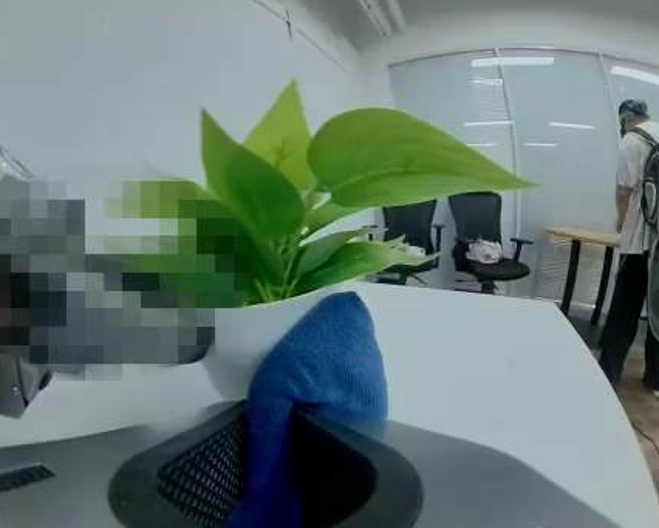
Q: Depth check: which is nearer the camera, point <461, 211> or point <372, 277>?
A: Point <461, 211> is nearer the lens.
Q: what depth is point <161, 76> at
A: Close to 0.544 metres.
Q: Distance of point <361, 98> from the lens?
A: 2.045 metres from the camera.
